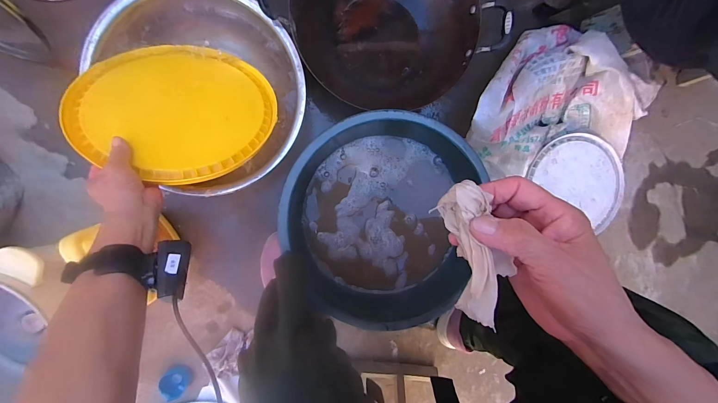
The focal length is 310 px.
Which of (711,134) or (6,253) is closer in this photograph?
(6,253)

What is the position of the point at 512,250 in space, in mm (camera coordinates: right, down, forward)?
(104, 33, 213)

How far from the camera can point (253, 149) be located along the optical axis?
0.508m

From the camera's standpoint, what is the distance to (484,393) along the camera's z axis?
785 mm

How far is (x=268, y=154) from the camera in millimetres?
600

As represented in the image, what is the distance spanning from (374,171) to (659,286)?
0.811 meters

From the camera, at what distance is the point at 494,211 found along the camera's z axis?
0.258 m

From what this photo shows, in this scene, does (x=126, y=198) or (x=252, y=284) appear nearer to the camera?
(x=126, y=198)

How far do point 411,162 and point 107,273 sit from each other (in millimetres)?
520

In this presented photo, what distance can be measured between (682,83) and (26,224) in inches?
58.95

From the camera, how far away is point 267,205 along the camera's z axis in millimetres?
666

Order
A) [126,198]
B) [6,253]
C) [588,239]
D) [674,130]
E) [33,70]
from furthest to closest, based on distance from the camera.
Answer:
1. [674,130]
2. [33,70]
3. [6,253]
4. [126,198]
5. [588,239]

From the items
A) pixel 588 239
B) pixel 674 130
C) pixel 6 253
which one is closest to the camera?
pixel 588 239

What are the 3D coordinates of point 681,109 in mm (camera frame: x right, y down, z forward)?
(818, -233, 796)

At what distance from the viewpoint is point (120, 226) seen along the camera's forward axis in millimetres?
369

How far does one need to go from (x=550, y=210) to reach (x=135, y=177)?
47.3 centimetres

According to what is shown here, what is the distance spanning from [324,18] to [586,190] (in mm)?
721

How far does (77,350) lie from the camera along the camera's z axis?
0.266 metres

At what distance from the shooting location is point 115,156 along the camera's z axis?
16.85 inches

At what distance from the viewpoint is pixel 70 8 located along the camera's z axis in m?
0.600

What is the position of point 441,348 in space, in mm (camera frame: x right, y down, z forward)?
(200, 358, 762)

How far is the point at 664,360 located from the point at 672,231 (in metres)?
0.886

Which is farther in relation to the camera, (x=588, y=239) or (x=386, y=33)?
(x=386, y=33)
